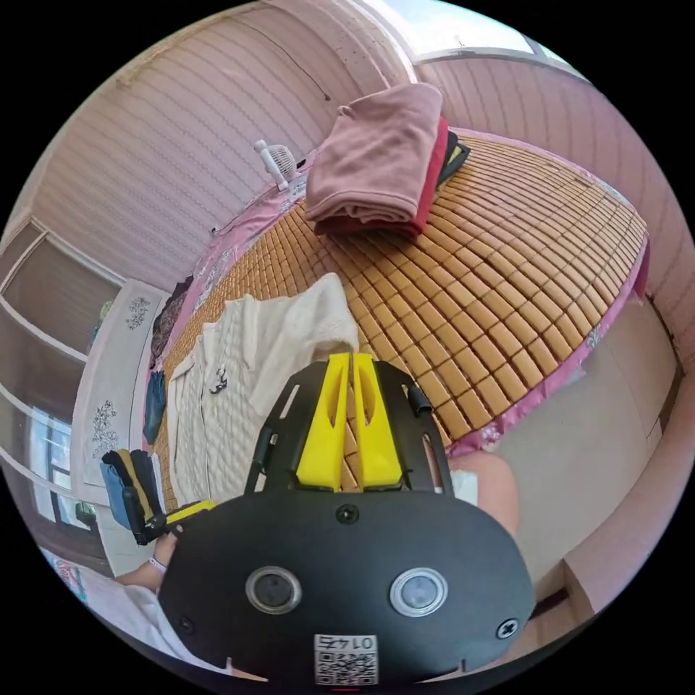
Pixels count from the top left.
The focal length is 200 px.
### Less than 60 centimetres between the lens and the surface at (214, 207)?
no

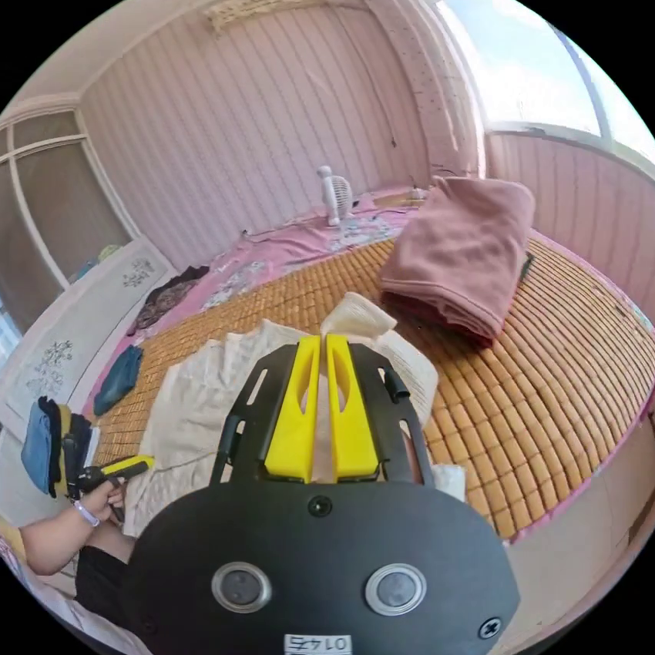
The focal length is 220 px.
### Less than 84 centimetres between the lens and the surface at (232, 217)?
no

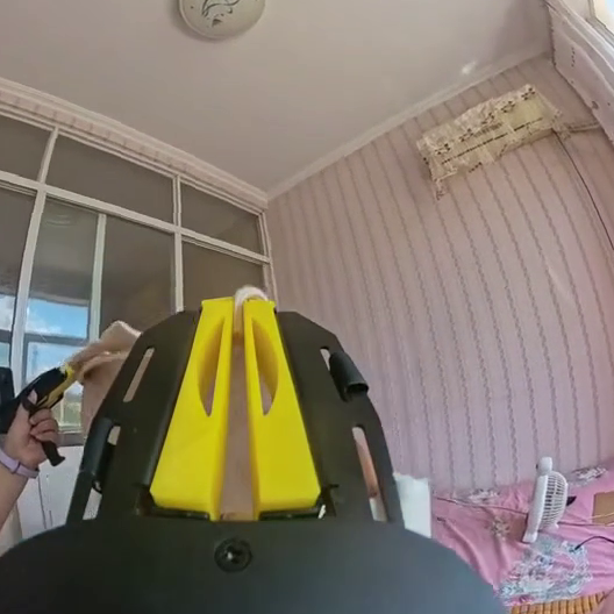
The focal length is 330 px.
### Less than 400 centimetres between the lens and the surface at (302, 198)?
yes

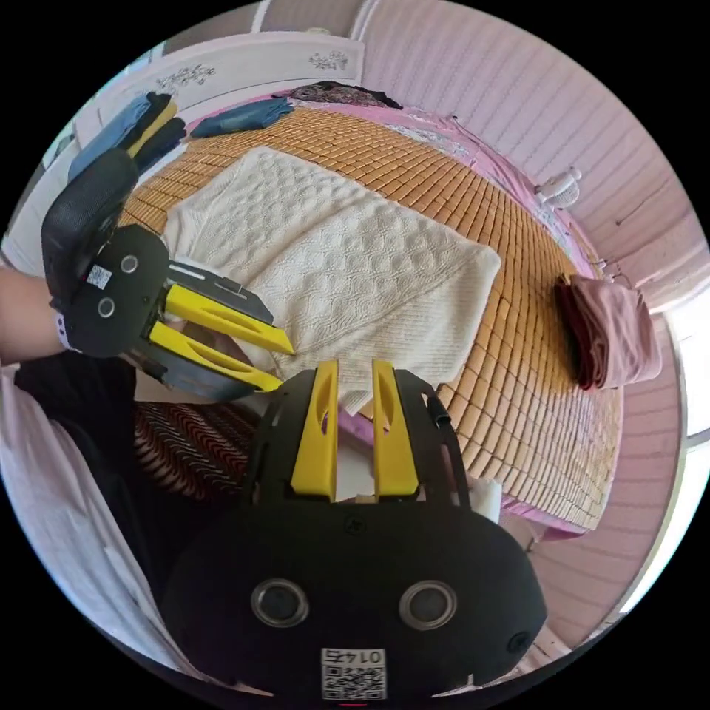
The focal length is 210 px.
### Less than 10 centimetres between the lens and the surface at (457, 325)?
no

